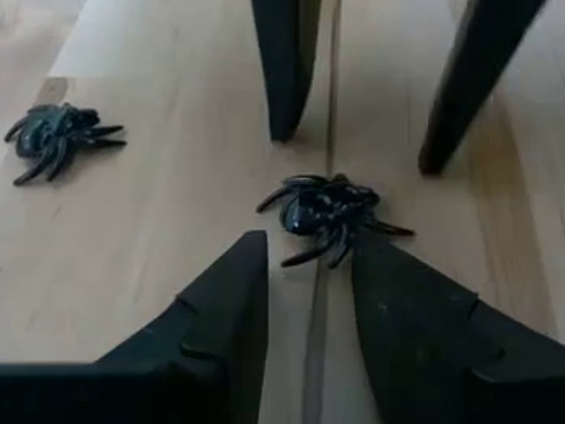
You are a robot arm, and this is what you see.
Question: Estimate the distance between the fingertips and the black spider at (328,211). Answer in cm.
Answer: 1.2 centimetres

